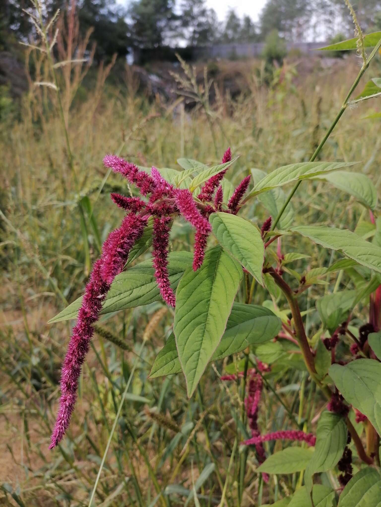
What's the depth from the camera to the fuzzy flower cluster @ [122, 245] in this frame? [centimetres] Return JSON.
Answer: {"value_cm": 33.6}
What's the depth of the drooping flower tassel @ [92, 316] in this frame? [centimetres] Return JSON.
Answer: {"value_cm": 33.9}
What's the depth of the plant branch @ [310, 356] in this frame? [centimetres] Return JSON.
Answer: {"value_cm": 49.2}
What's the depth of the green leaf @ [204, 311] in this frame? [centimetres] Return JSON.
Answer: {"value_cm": 34.9}
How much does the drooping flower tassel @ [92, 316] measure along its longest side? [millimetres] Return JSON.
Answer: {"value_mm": 187}
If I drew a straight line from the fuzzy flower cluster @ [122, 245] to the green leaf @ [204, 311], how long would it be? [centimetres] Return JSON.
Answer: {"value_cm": 8.1}
